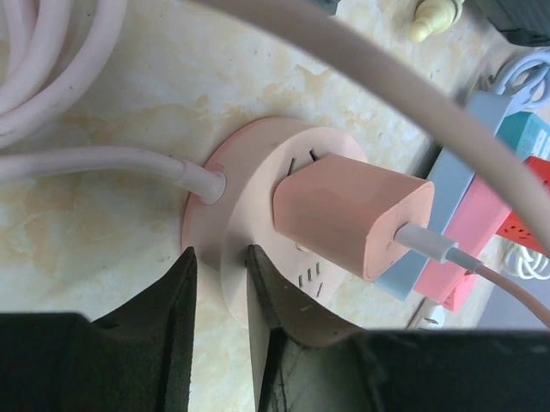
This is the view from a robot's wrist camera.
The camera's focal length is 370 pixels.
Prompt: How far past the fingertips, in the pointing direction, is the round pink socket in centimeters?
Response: Still 0.5 cm.

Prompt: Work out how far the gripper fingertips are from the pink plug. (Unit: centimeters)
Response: It's 5.4 cm.

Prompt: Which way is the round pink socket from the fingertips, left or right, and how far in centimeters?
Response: Roughly 0.6 cm to the right for the round pink socket.

